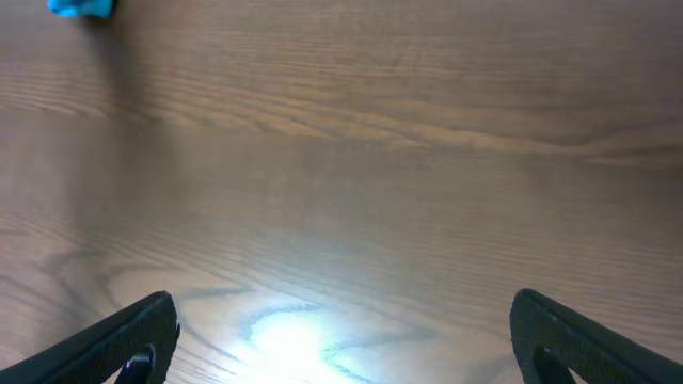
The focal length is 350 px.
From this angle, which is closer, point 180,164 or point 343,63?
point 343,63

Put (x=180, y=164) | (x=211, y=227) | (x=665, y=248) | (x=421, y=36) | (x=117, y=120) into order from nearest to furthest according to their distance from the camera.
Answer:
1. (x=665, y=248)
2. (x=421, y=36)
3. (x=211, y=227)
4. (x=180, y=164)
5. (x=117, y=120)

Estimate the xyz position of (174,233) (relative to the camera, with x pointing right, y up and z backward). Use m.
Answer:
(-0.199, -0.052, -0.418)

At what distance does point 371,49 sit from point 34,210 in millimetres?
518

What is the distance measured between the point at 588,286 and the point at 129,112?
0.569 meters

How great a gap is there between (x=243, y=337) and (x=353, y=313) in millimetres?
125

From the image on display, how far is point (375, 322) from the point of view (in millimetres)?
336

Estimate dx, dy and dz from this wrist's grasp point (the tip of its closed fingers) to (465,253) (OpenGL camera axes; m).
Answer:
(0.121, -0.025, -0.232)

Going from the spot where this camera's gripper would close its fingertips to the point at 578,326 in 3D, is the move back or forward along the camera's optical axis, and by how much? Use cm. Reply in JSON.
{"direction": "back", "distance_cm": 2.4}

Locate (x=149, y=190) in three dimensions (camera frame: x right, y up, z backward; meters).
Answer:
(-0.241, 0.000, -0.441)

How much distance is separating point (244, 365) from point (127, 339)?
0.331 m

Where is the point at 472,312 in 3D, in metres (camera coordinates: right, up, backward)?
(0.123, -0.111, -0.315)

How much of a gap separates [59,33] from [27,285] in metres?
0.391

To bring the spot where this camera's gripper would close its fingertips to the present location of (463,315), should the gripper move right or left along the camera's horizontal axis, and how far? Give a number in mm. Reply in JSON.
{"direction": "right", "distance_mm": 115}

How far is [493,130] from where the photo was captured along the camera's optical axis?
0.341 meters

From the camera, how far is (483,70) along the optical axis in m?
0.355

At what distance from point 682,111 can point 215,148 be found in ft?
1.543

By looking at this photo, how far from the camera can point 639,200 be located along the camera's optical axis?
297 mm

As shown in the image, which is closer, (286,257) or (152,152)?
(286,257)

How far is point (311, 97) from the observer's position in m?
0.403

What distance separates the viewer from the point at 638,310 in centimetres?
28.2

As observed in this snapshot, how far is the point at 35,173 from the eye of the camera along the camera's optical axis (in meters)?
0.503

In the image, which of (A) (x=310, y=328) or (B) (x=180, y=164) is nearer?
(A) (x=310, y=328)

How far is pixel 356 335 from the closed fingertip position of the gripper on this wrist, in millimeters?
267

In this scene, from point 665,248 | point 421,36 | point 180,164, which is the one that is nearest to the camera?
point 665,248

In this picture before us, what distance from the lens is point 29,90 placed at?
54.3cm

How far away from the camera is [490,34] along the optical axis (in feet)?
1.182
